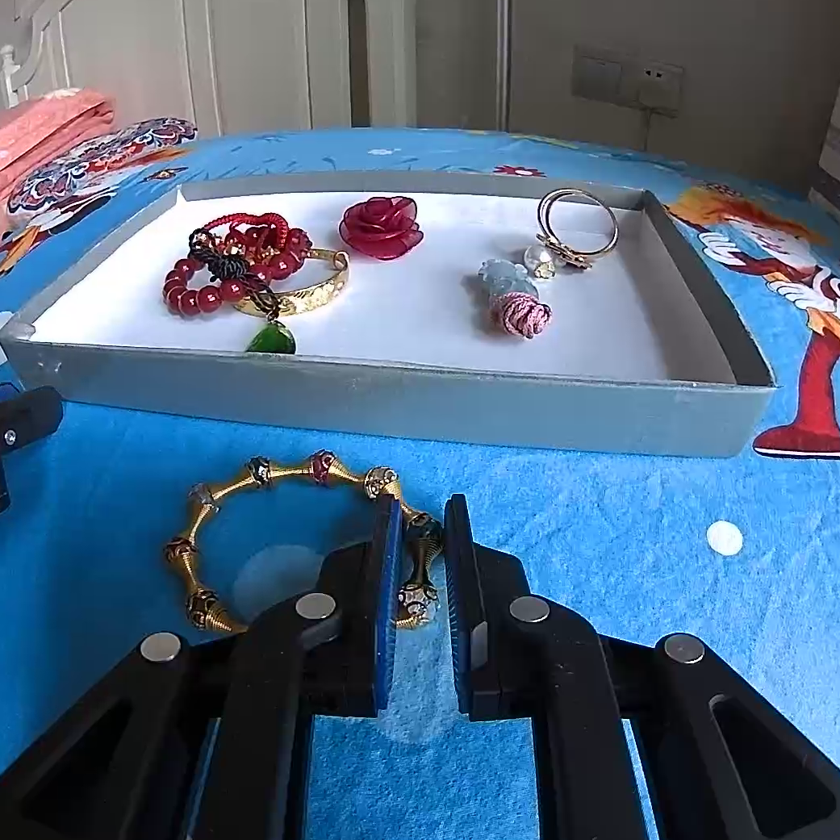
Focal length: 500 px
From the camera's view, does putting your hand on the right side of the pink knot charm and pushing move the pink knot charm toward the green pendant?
yes
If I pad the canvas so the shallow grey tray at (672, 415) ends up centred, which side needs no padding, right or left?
left
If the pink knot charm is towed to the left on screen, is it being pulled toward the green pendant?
yes
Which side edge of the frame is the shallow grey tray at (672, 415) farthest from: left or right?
left
